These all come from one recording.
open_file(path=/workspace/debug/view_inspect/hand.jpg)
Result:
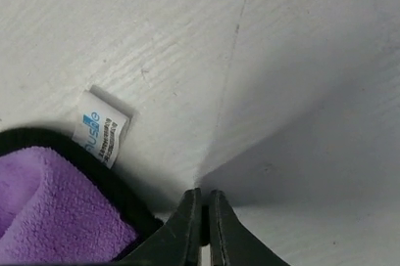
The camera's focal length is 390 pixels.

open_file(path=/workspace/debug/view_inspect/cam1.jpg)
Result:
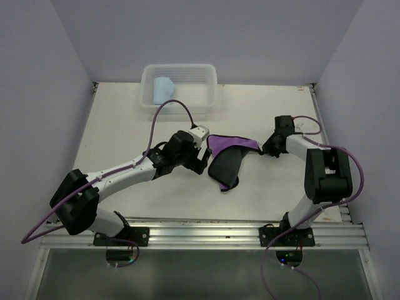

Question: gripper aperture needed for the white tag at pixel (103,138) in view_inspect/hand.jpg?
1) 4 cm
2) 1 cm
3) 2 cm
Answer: 3

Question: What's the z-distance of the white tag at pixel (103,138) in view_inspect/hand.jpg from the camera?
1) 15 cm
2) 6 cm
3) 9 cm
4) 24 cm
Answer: 1

